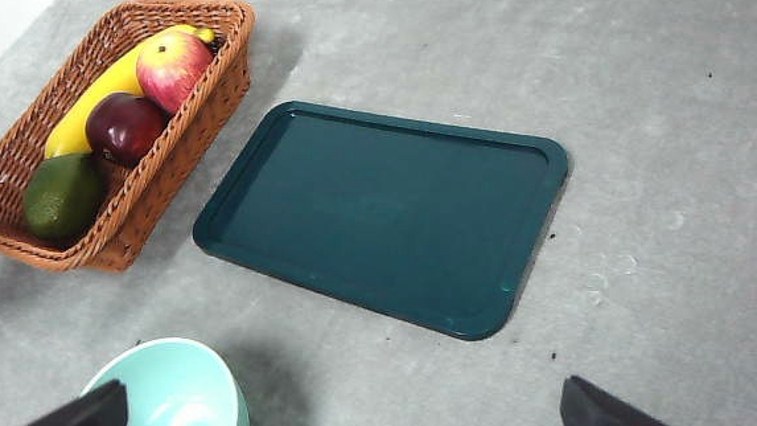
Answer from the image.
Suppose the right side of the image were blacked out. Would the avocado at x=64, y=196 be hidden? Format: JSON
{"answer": "no"}
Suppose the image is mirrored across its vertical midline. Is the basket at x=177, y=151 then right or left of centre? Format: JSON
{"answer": "right"}
